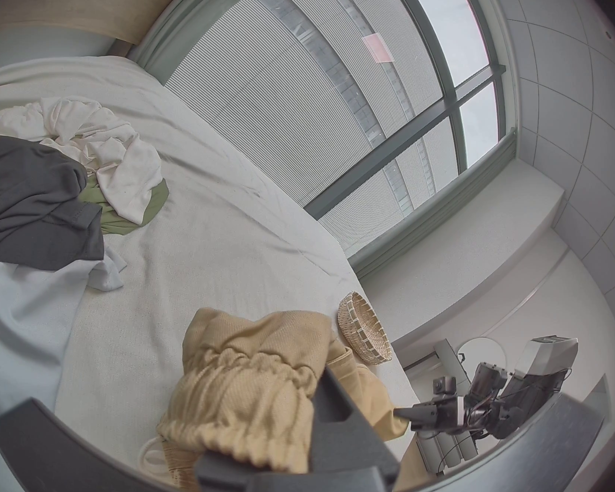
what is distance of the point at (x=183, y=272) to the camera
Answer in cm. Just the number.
25.9
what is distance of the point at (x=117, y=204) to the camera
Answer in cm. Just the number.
18.9
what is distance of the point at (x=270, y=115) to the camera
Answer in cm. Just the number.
102.5
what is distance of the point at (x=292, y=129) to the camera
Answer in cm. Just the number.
112.9
